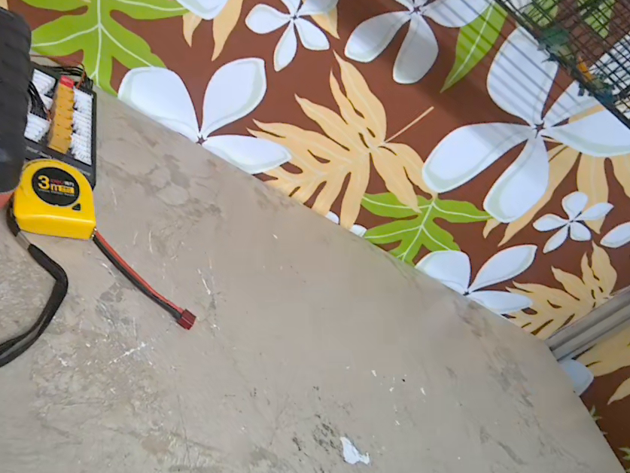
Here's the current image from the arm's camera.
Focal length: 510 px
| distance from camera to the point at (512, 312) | 952 mm |
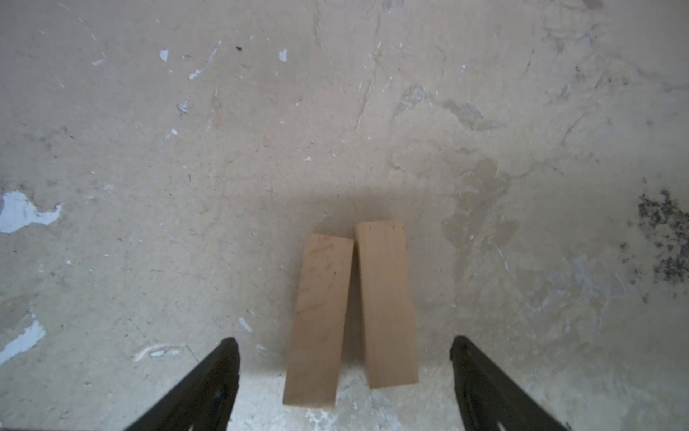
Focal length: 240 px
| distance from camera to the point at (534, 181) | 156 mm |
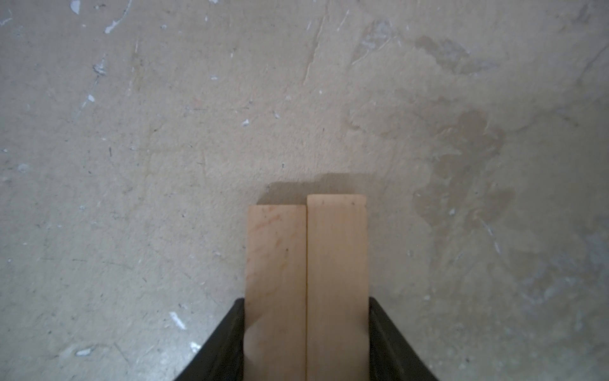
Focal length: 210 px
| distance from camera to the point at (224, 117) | 106 mm |
